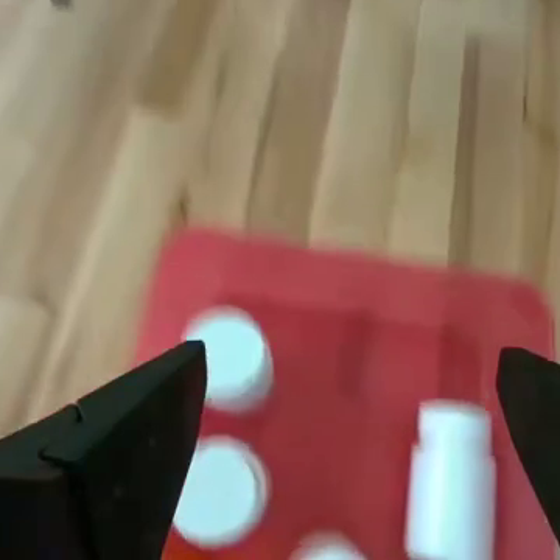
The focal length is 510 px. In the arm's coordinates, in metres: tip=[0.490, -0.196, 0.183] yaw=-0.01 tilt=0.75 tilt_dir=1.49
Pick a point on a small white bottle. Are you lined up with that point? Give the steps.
Small white bottle: at (451, 492)
Going straight down, the gripper lands at: (315, 446)
Error right in the image ≈ 0.060 m
Error up in the image ≈ -0.023 m
Image right, in the arm's axes = (cos(yaw), sin(yaw)) = (cos(-0.01), sin(-0.01)) = (1.000, -0.010)
Image up, in the arm's axes = (-sin(yaw), cos(yaw)) = (0.010, 1.000)
Move = error right · image right + error up · image up = 0.060 · (1.000, -0.010) + (-0.023) · (0.010, 1.000) = (0.060, -0.024) m
Target = tip + move = (0.490, -0.196) + (0.060, -0.024) = (0.550, -0.220) m
Distance to move = √(0.060² + (-0.024)²) = 0.065 m
Lined up (within 0.02 m)? 0.065 ≥ 0.02, so no
